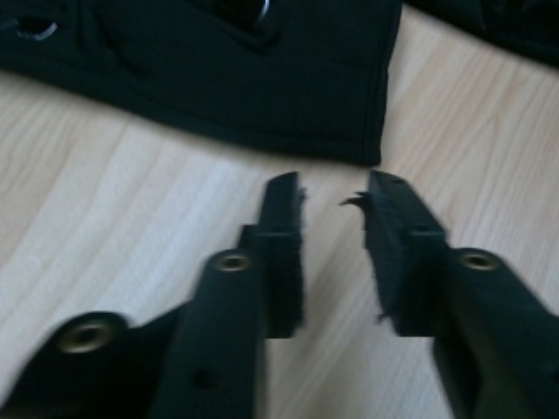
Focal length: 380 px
Please determine whether the spot at pixel <7, 65> is closer to the camera than the spot at pixel <322, 316>.
A) No
B) Yes
=> A
Looking at this photo, what's the depth of the spot at pixel <124, 288>?
A) 4.8 cm
B) 8.0 cm
C) 13.2 cm
=> C
Is the camera more than 30 cm away from the spot at pixel <479, 213>?
A) No
B) Yes
=> A
From the spot at pixel <77, 184>, how far is the spot at pixel <124, 288>?
A) 1.8 cm
B) 2.9 cm
C) 4.7 cm
=> C
